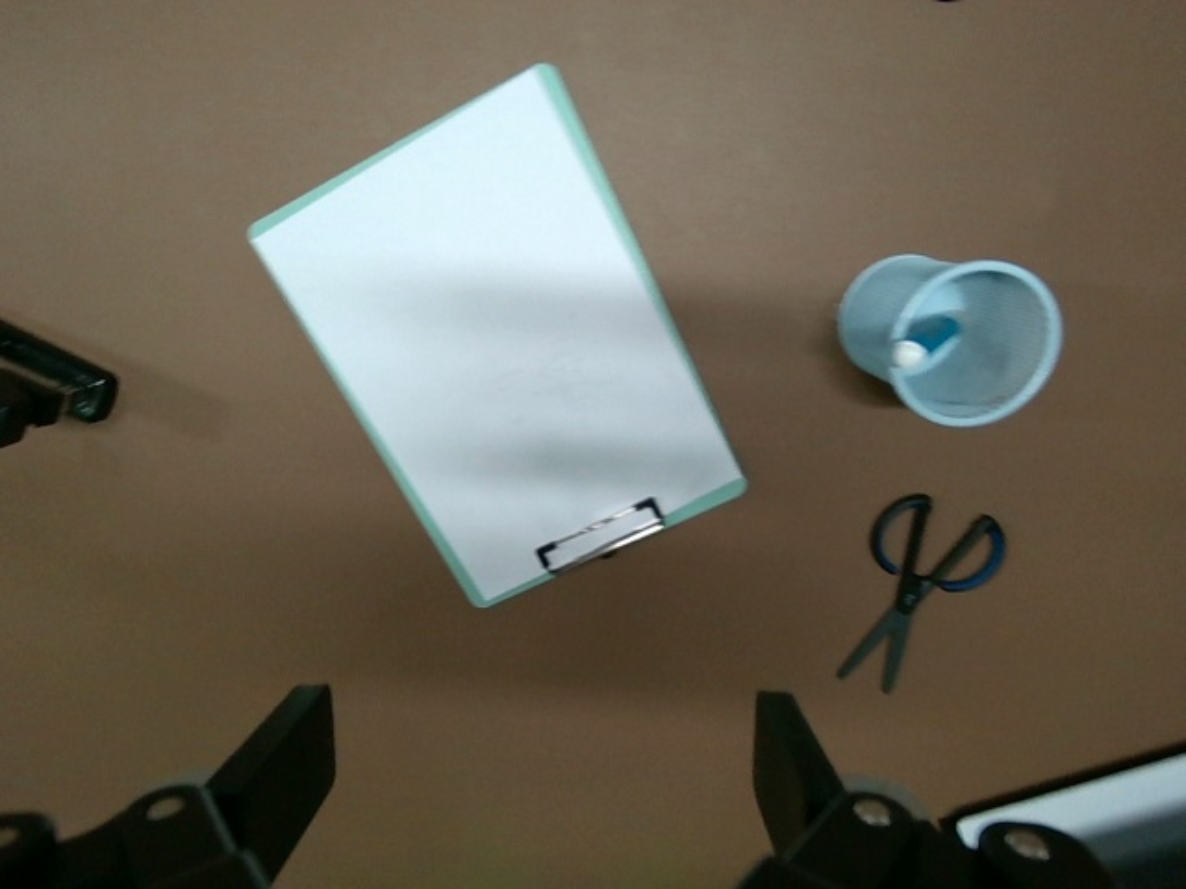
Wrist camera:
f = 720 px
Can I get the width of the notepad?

Something like 222 mm.

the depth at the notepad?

It's 469 mm away.

